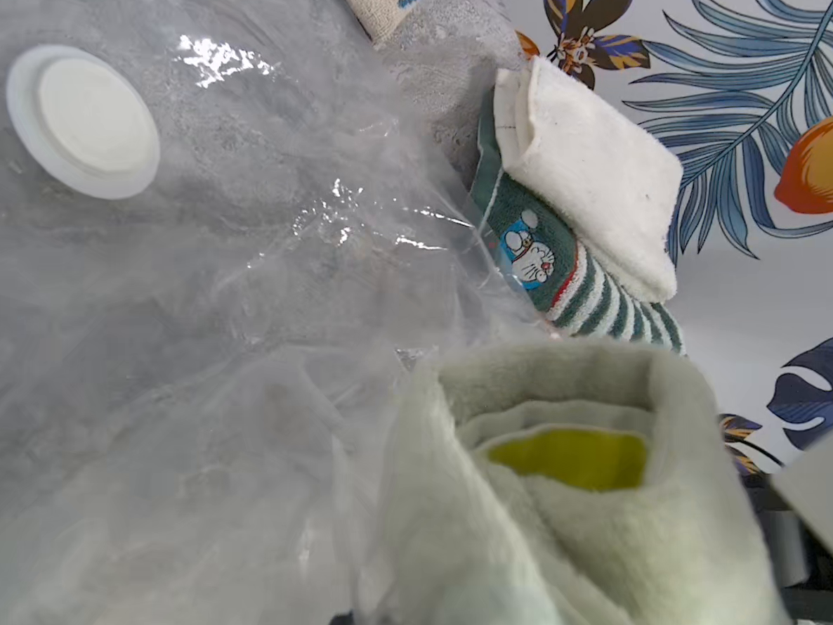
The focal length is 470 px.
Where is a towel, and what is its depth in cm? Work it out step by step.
Pixel: (580, 155)
Opposite edges: (498, 73), (664, 236)
Size in the image = √((664 − 498)² + (236 − 73)²) = 233 px
Real size ≈ 17.8 cm
Depth = focal length × real size ÷ size in the image = 470 × 17.8 ÷ 233 = 35.9 cm
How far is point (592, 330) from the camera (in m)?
0.33
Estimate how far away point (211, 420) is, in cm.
20.6
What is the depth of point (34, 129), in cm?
17.9
